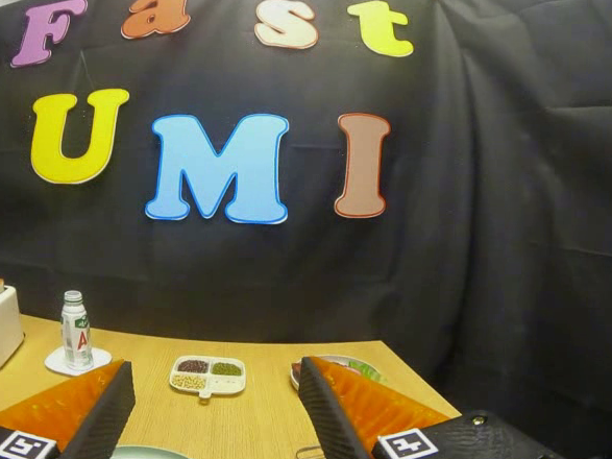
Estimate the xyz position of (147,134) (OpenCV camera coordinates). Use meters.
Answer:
(-0.397, -0.289, 0.785)

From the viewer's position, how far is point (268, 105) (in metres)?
0.840

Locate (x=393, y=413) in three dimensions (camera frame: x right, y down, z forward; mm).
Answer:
(32, 66, 93)

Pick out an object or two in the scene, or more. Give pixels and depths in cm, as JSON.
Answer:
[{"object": "white coaster", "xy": [60, 362], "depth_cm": 52.5}, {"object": "wooden table", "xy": [256, 445], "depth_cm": 43.8}, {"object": "small white divided dish", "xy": [207, 375], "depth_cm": 62.8}]

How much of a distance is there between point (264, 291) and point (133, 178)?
0.474 metres

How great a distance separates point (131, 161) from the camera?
780 mm

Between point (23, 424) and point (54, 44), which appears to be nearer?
point (23, 424)

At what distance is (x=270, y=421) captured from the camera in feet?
1.686

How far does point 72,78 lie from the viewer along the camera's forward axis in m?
0.735

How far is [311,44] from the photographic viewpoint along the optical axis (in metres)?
0.866

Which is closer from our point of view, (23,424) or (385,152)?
(23,424)

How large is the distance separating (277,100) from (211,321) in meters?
0.689

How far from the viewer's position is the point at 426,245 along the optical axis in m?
0.929

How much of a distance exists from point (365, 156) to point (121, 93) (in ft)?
2.273

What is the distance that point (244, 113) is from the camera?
0.829 m

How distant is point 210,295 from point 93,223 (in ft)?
1.250

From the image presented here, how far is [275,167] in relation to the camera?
84.3 centimetres
